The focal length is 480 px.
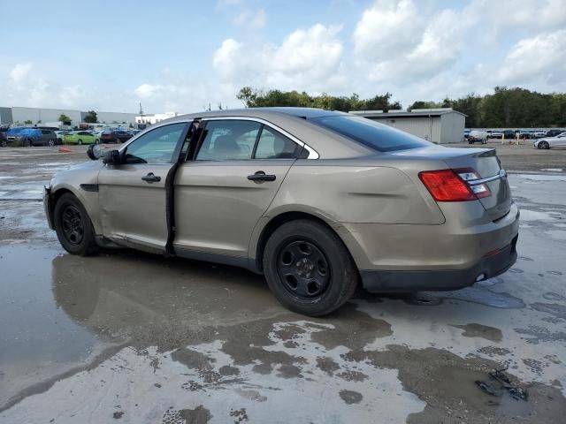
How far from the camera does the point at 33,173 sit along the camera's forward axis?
16438mm

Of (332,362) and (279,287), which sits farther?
(279,287)

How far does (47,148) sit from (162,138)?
40051 mm

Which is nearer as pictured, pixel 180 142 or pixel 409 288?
pixel 409 288

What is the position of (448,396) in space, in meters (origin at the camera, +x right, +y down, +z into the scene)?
(0.92, 1.03, 2.69)

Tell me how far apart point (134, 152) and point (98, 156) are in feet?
2.68

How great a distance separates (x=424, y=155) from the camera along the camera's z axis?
11.3 ft

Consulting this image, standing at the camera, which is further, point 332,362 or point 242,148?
point 242,148

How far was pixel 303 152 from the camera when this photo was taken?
3738 mm

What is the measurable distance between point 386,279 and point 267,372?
105 centimetres

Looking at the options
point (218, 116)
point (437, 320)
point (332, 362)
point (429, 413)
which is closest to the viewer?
point (429, 413)

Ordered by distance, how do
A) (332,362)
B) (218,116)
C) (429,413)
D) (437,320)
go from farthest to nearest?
1. (218,116)
2. (437,320)
3. (332,362)
4. (429,413)

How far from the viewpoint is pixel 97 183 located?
512cm

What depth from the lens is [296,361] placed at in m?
3.10

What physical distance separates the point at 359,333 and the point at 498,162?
1.79 meters

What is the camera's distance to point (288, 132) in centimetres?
387

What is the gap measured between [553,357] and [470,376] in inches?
25.7

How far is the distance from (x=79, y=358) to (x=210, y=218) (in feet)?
5.05

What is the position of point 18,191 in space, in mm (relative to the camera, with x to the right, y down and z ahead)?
(-6298, -494, 11477)

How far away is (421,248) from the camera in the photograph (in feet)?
10.6

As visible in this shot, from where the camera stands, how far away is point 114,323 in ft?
12.2

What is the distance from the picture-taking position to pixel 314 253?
12.0ft

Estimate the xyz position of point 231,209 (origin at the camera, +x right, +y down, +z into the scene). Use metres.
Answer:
(-0.43, -0.02, 4.03)
